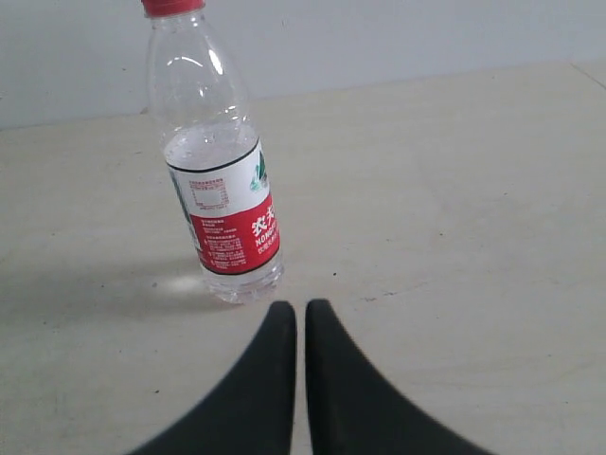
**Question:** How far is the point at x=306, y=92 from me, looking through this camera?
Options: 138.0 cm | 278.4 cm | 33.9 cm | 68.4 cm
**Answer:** 68.4 cm

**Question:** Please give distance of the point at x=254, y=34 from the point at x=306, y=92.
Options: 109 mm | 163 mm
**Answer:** 109 mm

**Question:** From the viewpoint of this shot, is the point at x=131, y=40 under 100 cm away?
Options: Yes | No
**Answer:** Yes

